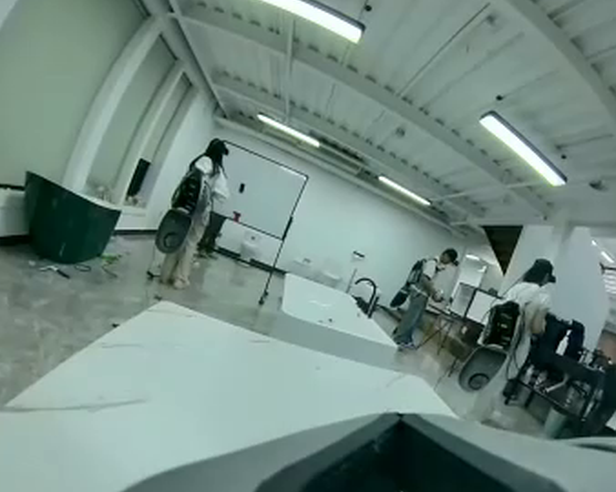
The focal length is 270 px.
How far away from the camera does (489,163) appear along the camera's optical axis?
298.2 centimetres

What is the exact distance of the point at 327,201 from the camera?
4.849m

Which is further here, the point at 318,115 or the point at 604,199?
the point at 318,115

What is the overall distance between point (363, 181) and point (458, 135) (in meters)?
1.956

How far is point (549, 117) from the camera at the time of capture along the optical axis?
69.35 inches

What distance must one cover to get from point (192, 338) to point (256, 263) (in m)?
4.672

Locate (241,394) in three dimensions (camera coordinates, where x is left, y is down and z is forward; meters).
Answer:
(0.113, 0.224, 0.403)

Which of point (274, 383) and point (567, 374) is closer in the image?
point (274, 383)

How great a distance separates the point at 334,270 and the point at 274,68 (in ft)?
10.661

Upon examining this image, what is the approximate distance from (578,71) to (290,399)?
2275 millimetres

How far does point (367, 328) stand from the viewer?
1.893 meters

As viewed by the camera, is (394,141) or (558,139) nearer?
(558,139)

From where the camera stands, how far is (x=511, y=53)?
1.493 meters

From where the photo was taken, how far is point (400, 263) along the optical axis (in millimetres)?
4630

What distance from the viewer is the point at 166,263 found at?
9.487 ft

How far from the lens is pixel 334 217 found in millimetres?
4832

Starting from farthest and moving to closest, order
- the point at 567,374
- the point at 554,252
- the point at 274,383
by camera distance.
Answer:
the point at 554,252
the point at 567,374
the point at 274,383

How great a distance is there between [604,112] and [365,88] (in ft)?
7.802

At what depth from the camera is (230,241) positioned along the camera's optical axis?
5.339 meters

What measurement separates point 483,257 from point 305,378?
4264mm

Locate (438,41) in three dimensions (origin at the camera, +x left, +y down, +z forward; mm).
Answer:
(-937, -1745, 1840)

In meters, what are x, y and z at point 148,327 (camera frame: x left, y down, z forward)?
(0.304, 0.141, 0.501)

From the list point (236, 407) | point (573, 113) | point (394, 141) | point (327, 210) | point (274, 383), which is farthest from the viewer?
point (327, 210)
